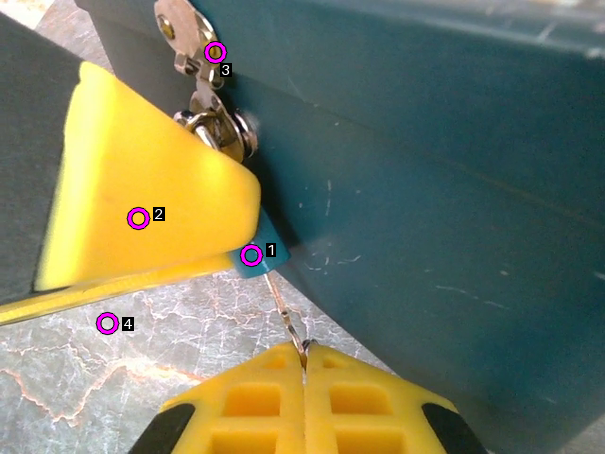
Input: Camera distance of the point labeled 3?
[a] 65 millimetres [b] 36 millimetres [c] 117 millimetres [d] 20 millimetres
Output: [a] 65 millimetres
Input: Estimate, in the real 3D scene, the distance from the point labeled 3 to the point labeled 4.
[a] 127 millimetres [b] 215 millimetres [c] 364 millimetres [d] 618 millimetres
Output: [b] 215 millimetres
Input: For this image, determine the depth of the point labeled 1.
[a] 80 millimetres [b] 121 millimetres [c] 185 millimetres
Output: [a] 80 millimetres
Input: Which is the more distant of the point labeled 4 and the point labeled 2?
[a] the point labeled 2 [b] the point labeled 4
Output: [b] the point labeled 4
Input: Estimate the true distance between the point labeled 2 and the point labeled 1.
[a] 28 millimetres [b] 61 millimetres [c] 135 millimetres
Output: [a] 28 millimetres
